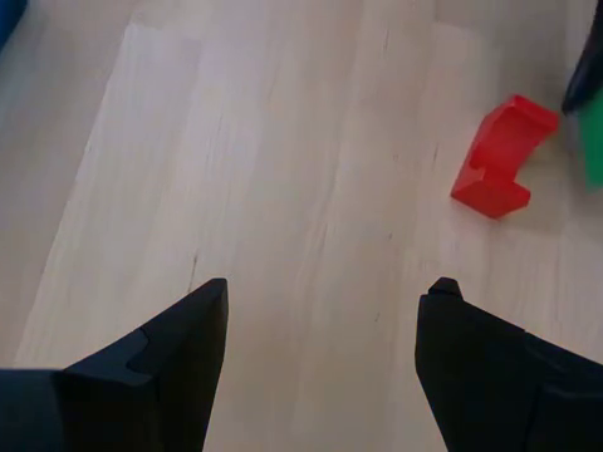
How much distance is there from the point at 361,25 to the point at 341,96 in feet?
0.176

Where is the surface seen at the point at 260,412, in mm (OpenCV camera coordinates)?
(-21, 93, 200)

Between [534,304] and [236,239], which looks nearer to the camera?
[236,239]

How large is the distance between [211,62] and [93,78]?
0.226 feet

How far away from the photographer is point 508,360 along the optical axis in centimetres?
6.7

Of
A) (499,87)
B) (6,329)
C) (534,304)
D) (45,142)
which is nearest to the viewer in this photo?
(6,329)

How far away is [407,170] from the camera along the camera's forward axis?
247 mm

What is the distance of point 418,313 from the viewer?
0.096m

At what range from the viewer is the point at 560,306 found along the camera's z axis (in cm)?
24.4

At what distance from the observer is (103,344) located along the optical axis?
0.194 m

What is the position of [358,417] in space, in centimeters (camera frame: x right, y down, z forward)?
(2.9, 9.8, 20.8)

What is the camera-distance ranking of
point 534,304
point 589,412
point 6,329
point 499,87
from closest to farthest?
point 589,412 → point 6,329 → point 534,304 → point 499,87

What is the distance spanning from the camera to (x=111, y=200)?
21.1 centimetres

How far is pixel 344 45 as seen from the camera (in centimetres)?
25.9

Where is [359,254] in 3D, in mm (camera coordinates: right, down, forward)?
(32, 16, 229)

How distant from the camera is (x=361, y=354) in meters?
0.216

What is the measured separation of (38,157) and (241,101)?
4.61 inches

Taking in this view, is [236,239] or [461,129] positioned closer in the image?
[236,239]

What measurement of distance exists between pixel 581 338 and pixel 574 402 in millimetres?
227

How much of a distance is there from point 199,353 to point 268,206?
0.503ft

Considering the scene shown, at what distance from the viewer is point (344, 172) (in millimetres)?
239

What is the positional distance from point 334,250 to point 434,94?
12.1 cm
